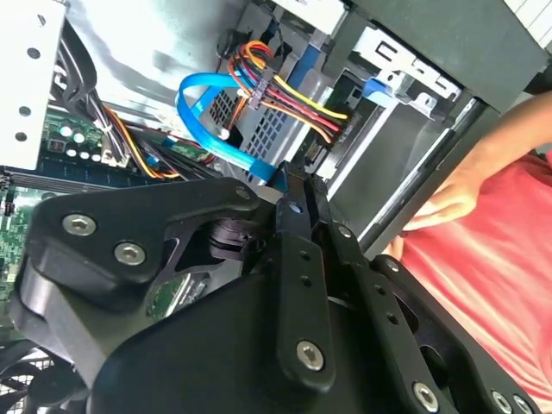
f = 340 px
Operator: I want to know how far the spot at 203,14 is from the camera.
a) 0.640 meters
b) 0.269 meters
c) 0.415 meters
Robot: b)
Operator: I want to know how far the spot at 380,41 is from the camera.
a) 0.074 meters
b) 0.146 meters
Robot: b)
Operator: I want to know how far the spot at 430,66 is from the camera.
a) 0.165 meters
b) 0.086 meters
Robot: a)
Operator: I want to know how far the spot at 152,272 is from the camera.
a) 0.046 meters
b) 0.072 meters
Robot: b)
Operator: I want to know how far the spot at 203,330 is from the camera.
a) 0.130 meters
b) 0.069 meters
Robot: b)
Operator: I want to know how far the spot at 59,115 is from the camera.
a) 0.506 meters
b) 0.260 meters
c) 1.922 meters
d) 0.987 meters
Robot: b)
